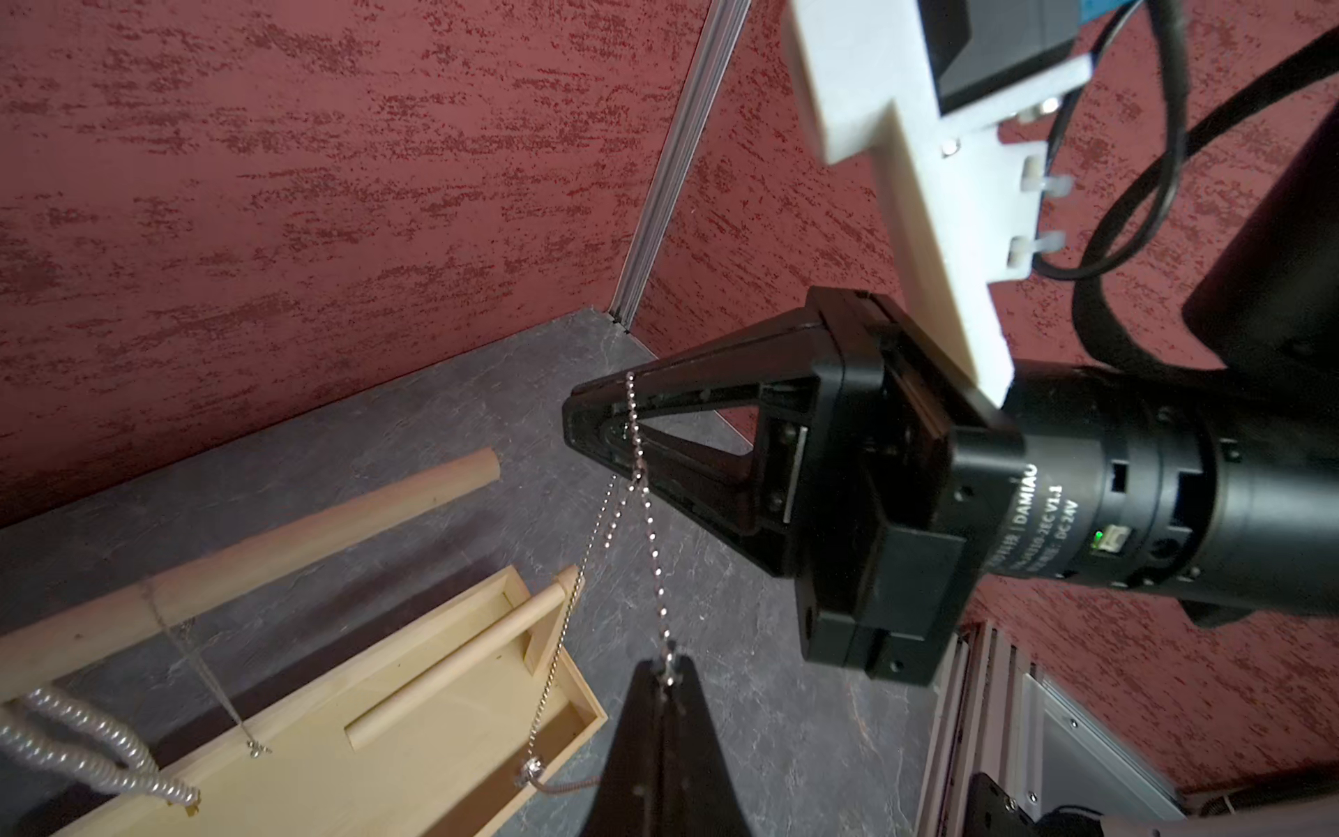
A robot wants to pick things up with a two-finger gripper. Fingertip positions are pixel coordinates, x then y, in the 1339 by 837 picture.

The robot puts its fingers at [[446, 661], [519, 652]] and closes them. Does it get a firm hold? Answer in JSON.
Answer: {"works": false, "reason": "too_narrow"}

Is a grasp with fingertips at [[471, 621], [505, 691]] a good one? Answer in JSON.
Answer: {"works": true}

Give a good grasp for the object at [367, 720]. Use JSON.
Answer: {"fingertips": [[467, 635], [493, 686]]}

